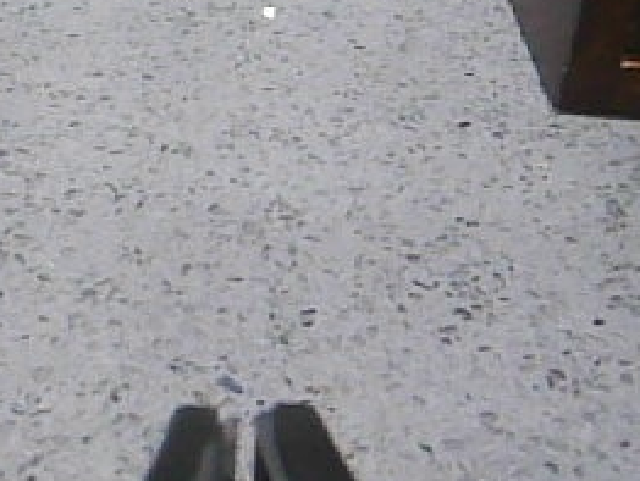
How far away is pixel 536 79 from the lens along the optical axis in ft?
0.925

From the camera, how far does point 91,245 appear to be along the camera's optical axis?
21.9 centimetres

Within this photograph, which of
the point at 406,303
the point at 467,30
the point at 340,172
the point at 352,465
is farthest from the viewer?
the point at 467,30

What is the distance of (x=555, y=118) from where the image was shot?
26.9 centimetres

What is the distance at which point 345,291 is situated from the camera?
0.710ft

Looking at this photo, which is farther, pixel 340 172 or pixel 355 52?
pixel 355 52

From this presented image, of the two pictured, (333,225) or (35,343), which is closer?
(35,343)

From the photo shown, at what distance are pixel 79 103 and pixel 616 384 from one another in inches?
4.87

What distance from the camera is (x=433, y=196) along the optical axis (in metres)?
0.241

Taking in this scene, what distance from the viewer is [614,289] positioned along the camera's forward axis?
0.225 metres

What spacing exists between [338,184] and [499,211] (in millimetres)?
32

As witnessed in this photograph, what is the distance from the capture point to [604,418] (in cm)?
19.9

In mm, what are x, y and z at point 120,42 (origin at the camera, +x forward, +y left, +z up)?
(277, 46, 46)

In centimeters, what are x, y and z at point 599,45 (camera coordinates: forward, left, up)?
(25.8, -5.9, 4.2)

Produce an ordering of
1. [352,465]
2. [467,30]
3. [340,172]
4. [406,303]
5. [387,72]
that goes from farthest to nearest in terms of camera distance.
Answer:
[467,30]
[387,72]
[340,172]
[406,303]
[352,465]

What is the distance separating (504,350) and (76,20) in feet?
0.445

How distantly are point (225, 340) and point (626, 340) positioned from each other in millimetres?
70

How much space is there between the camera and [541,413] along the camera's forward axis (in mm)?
199

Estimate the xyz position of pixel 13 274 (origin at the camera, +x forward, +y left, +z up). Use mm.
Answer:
(210, 54, -6)

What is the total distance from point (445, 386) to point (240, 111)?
0.086 meters

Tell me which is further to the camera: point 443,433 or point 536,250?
point 536,250

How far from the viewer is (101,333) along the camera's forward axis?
0.202m

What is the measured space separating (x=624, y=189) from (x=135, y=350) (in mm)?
109
